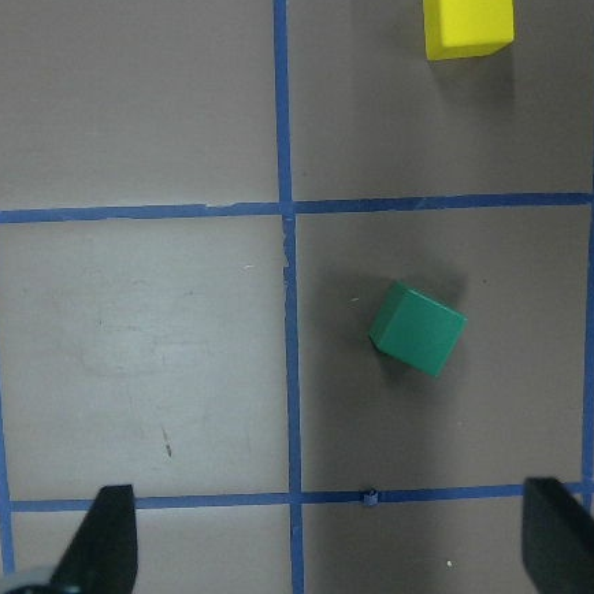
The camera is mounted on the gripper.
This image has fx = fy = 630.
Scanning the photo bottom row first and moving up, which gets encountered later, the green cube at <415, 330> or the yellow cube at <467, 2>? the yellow cube
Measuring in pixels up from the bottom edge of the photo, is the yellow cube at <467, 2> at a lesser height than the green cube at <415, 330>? no
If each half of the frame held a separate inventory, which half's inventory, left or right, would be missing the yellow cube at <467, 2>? left
